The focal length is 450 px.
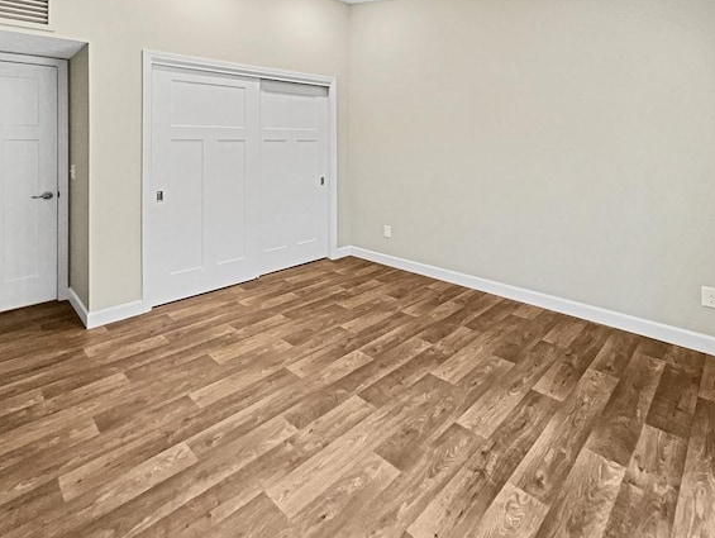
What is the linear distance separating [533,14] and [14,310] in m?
4.88

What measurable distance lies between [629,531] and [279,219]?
388 centimetres

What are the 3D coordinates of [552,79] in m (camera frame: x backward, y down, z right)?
(-3.75, -1.53, 1.57)

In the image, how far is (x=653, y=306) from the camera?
3.48 metres

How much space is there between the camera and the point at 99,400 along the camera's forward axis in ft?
8.02

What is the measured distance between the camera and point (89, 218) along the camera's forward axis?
331cm

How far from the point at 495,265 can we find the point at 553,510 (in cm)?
278

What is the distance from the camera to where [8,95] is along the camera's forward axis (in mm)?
3385

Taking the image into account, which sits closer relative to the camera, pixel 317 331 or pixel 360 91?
pixel 317 331

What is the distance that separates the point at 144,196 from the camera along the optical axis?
11.7 ft

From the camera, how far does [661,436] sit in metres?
2.31

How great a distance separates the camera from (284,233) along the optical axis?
4.87 meters

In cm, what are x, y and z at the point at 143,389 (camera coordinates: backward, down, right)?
(-257, 69, -123)

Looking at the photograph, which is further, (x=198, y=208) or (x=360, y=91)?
(x=360, y=91)

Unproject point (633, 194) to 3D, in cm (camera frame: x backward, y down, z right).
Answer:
(-348, -56, 206)

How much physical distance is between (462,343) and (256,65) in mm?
3054

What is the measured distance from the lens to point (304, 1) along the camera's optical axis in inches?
177

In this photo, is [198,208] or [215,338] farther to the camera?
[198,208]

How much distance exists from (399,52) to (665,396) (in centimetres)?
385

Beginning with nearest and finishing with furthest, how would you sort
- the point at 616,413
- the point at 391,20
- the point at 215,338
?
the point at 616,413
the point at 215,338
the point at 391,20

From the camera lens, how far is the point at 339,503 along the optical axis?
180 centimetres

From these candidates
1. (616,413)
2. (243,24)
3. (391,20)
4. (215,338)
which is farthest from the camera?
(391,20)

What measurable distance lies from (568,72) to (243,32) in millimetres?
2738
